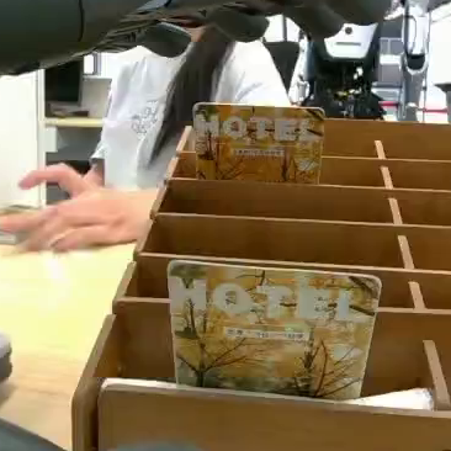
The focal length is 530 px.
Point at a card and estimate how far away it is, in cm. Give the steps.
Position in the image: (271, 328)
Endpoints: (170, 321), (372, 338)
Apparent span = √((372 − 170)² + (338 − 321)²) = 203 px
Real span ≈ 5.4 cm
Depth = focal length × real span / apparent span = 530 × 5.4 / 203 = 14.1 cm
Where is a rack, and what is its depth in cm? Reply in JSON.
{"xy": [413, 285], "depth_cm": 17.6}
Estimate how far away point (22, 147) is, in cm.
59.3
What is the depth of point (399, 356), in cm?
16.0
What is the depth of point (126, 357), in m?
0.169
